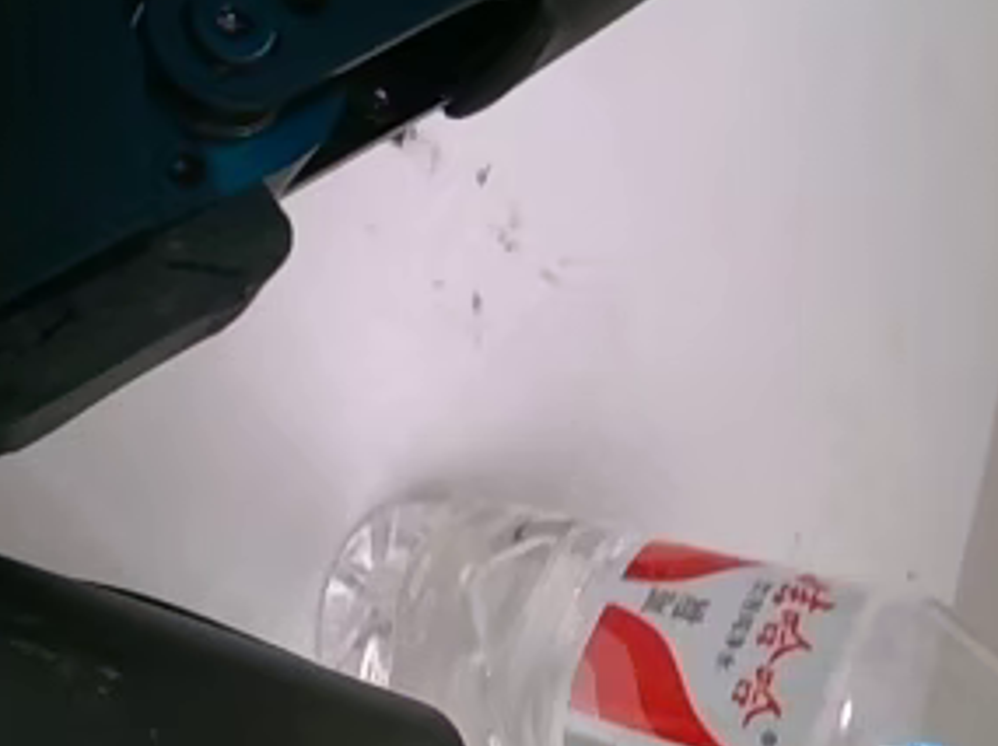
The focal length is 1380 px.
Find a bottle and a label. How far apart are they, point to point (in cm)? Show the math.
Bottle: at (793, 730), depth ≈ 22.8 cm
Label: at (709, 660), depth ≈ 24.1 cm
Offset in the image plane ≈ 1.4 cm
Depth offset = 24.1 - 22.8 = 1.3 cm
Distance = sqrt(offset in the image plane^2 + depth offset^2) = sqrt(1.4^2 + 1.3^2) = 1.9 cm
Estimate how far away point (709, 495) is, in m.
0.436
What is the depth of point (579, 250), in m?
0.361
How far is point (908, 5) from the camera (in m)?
0.512
